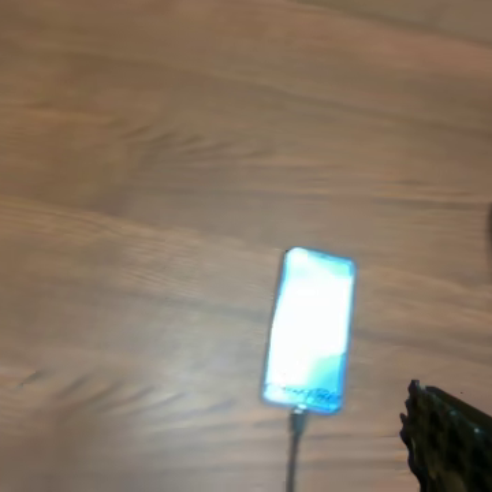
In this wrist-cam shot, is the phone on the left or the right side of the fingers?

right

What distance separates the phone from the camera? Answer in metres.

0.448

